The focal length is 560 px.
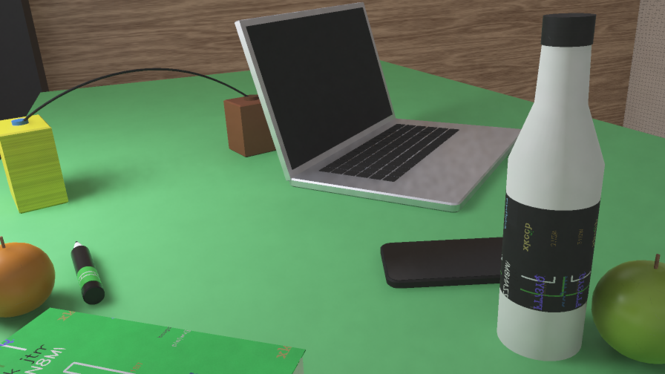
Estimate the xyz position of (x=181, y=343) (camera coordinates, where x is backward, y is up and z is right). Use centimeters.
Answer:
(-37.9, -10.5, -10.1)

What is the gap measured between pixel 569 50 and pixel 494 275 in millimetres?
223

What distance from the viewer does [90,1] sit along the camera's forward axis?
2.538 metres

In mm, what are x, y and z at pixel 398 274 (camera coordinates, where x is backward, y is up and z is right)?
(-502, -78, 58)

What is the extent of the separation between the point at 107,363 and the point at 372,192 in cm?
39.1

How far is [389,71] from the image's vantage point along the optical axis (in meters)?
1.559

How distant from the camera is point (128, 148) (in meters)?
0.961

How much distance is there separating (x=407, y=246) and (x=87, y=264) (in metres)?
0.304

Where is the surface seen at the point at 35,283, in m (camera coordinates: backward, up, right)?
(-0.466, -0.079, -0.246)

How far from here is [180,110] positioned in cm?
121.6

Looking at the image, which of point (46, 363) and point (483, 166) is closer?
point (46, 363)

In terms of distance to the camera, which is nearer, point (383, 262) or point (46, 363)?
point (46, 363)

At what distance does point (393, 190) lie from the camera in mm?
685

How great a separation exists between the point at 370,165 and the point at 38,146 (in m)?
0.422

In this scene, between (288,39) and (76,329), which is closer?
(76,329)

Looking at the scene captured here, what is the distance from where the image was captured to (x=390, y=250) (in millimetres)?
546

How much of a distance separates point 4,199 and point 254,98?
0.375 metres

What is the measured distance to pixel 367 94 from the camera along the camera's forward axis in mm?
940

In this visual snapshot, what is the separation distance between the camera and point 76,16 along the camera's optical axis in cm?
254.0

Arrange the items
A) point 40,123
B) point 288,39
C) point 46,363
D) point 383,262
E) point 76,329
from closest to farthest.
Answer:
1. point 46,363
2. point 76,329
3. point 383,262
4. point 40,123
5. point 288,39

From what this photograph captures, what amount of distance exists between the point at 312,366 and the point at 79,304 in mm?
230

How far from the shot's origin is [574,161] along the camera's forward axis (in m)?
0.347

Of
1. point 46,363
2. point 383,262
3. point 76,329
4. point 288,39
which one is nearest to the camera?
point 46,363
